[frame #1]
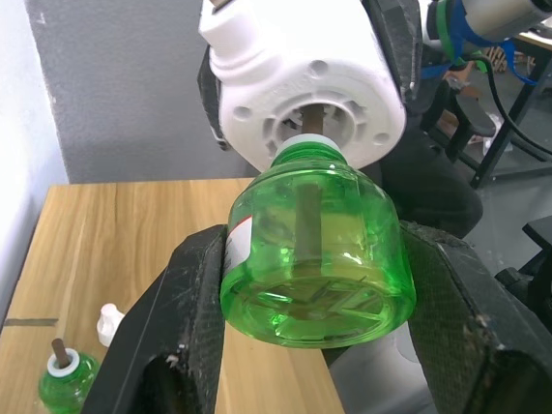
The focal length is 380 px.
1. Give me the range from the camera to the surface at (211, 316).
7.2cm
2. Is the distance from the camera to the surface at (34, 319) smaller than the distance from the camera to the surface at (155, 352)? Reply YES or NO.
NO
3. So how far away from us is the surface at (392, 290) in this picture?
7.4cm
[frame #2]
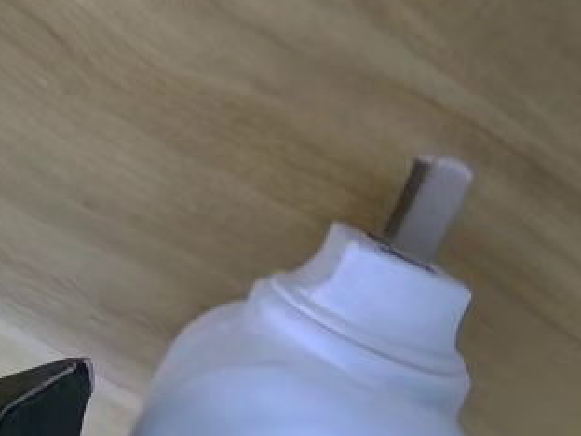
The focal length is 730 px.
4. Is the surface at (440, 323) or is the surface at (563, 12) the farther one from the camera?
the surface at (563, 12)
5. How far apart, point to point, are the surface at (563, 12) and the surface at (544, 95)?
1.4cm
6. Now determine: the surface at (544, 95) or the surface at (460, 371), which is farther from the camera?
the surface at (544, 95)
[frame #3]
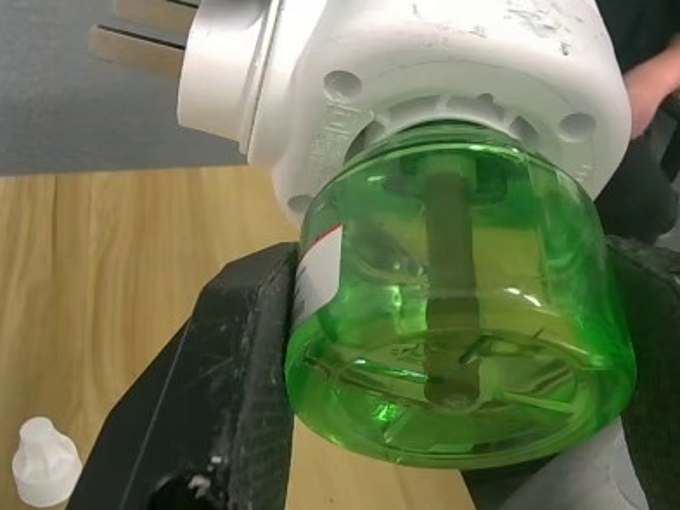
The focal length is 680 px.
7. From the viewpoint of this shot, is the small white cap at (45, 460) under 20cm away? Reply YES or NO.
NO
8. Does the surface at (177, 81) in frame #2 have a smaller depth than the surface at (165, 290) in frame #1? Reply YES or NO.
NO
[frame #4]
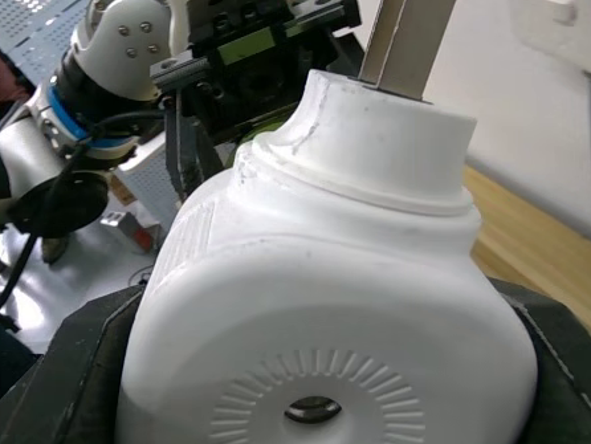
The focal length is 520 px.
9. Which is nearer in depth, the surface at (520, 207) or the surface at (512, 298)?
the surface at (512, 298)
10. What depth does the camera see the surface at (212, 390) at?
6.6cm
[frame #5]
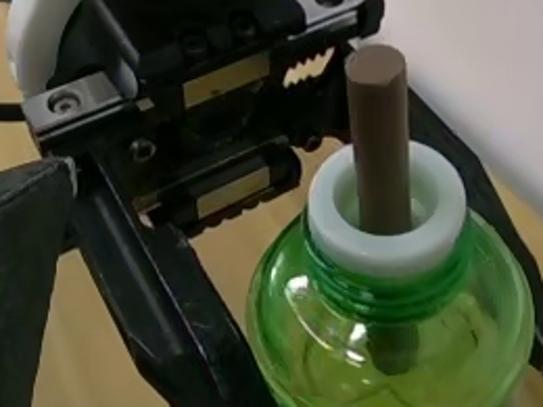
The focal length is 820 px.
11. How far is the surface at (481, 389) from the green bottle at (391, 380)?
1.5cm
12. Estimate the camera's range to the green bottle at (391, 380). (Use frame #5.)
14.5cm
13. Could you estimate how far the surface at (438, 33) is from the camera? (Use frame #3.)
8.7cm
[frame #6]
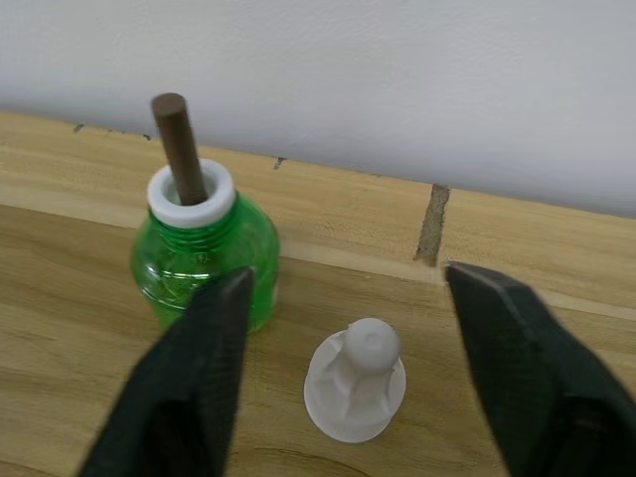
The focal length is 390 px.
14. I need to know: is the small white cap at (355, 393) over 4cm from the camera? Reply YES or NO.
YES
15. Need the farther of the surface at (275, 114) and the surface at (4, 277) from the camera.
the surface at (275, 114)
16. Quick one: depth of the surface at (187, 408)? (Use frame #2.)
8.9cm
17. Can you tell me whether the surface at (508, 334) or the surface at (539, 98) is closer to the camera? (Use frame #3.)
the surface at (508, 334)
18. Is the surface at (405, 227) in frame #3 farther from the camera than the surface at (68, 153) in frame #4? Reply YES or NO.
NO
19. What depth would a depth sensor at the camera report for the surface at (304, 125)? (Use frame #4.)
7.1cm
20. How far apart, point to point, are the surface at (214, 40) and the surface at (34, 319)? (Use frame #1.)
37.3cm
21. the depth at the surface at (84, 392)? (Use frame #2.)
9.6cm
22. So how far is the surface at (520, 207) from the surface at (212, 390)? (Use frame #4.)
44.4cm
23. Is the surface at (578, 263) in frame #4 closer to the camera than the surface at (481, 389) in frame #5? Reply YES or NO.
NO
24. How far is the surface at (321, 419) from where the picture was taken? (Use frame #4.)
7.5cm
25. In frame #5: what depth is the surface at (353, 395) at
14.6cm
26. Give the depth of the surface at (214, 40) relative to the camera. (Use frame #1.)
9.5cm
